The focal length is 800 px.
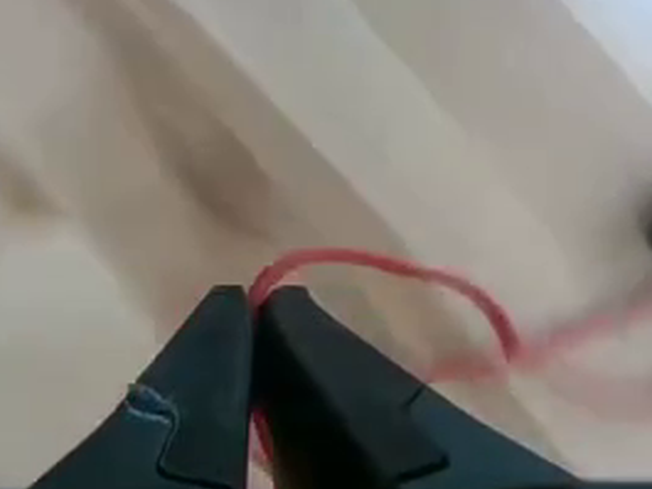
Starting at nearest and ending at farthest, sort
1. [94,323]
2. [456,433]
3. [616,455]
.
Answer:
1. [456,433]
2. [94,323]
3. [616,455]

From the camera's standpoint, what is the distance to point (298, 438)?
0.277ft

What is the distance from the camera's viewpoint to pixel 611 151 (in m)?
0.211

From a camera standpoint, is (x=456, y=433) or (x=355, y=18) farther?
(x=355, y=18)

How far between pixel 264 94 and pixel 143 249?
4.8cm

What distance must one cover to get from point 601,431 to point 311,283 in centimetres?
7.6

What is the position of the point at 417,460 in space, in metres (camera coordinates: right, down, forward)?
(0.007, 0.017, 0.066)

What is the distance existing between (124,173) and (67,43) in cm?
3.5

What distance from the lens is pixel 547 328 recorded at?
20.3cm

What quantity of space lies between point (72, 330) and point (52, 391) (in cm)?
1.5

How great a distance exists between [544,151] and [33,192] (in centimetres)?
12.5

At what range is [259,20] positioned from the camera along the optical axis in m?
0.196

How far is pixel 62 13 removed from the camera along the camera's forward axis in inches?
7.33

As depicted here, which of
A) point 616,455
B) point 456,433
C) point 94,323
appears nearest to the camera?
point 456,433

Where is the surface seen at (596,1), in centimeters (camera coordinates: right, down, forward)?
(6.8, -6.2, 21.4)

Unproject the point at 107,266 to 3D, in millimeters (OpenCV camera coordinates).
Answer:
(-51, 5, 183)

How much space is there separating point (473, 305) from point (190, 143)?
7.8 centimetres

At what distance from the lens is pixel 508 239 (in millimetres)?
203

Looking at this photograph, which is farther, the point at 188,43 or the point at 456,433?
the point at 188,43

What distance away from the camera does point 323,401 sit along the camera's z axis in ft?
0.252

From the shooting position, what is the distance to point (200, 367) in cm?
7.9

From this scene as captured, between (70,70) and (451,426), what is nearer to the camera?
(451,426)

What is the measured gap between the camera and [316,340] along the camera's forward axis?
88 mm
